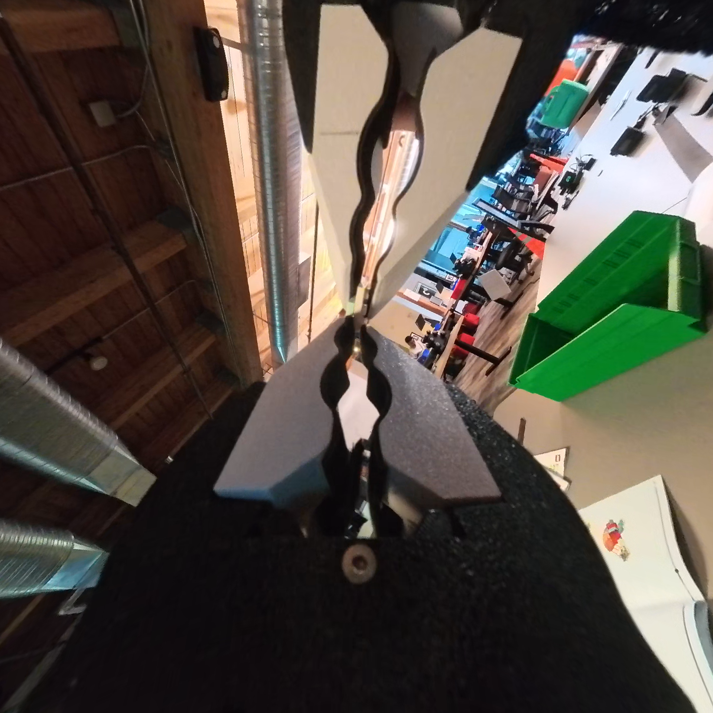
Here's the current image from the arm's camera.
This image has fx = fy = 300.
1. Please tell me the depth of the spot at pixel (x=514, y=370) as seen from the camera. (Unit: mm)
That's 630mm.
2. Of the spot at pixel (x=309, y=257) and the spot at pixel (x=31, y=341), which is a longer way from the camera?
the spot at pixel (x=309, y=257)
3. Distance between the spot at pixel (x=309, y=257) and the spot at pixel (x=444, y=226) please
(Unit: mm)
~3663mm
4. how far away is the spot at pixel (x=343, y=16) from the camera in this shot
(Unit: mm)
Maybe 95mm.
